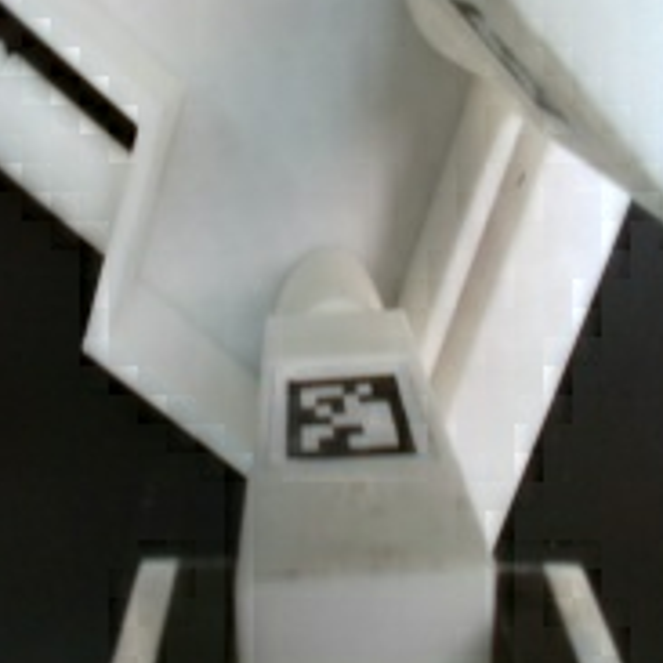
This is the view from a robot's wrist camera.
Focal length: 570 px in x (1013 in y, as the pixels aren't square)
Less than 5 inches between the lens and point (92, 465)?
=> no
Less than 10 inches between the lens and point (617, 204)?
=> yes
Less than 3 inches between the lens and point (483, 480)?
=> no
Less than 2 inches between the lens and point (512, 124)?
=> no
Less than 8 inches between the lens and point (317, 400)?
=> yes
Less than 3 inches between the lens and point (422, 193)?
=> no
